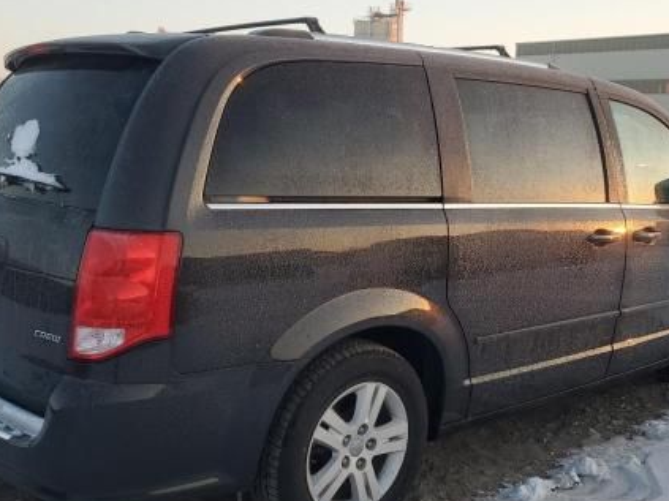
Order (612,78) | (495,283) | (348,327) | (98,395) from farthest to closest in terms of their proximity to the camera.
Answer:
(612,78), (495,283), (348,327), (98,395)

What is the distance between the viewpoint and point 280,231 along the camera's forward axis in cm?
255

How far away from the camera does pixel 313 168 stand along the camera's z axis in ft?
8.87

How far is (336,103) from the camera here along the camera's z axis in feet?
9.21

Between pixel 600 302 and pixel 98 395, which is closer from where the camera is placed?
pixel 98 395

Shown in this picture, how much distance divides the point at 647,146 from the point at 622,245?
2.22 feet

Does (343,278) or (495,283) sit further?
(495,283)

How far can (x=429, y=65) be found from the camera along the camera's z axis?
3.15 metres

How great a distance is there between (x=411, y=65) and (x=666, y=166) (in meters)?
1.85

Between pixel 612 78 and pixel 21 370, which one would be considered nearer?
pixel 21 370

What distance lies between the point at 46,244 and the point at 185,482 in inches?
33.2

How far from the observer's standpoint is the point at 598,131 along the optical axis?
3805 mm

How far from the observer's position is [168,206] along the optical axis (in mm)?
2345

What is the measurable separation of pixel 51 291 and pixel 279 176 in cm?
78

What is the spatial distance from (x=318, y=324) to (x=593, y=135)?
1.88 meters

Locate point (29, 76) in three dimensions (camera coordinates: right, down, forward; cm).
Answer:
(-114, -65, 308)

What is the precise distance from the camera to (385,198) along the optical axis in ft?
9.40

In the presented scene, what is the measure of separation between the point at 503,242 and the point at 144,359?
1.55 m

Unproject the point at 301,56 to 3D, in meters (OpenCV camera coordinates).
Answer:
(-0.11, -0.65, 2.77)

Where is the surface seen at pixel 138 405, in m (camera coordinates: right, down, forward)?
(-0.56, 0.45, 2.32)

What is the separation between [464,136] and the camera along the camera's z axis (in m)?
3.16

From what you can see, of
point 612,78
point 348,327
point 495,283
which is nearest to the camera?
point 348,327

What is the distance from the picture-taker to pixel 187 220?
7.77 ft
